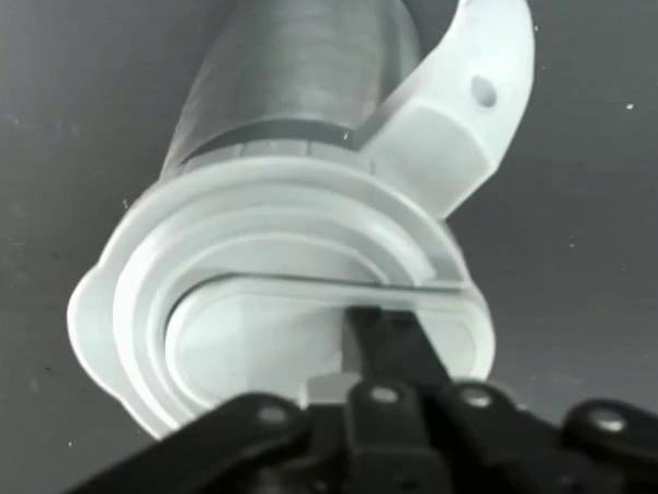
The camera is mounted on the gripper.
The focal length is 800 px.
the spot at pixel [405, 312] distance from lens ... 6.5 inches.
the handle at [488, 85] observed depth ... 7.1 inches.
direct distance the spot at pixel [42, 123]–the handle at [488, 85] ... 11.3 inches.
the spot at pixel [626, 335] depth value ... 17.8 inches.
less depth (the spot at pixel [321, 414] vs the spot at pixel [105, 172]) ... The spot at pixel [321, 414].
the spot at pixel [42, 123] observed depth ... 15.9 inches.
